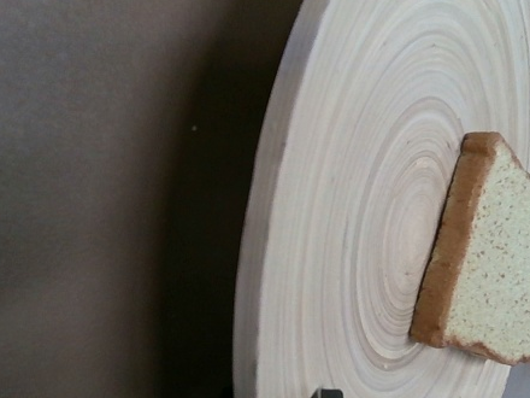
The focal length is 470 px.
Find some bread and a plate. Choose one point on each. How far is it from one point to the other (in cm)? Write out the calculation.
Bread: at (506, 252), depth ≈ 26.7 cm
Plate: at (343, 186), depth ≈ 15.5 cm
Offset in the image plane ≈ 10.4 cm
Depth offset = 26.7 − 15.5 = 11.2 cm
Distance = √(offset in the image plane² + depth offset²) = √(10.4² + 11.2²) = 15.3 cm
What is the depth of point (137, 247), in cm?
12.1
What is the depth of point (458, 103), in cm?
23.2
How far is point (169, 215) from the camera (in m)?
0.13
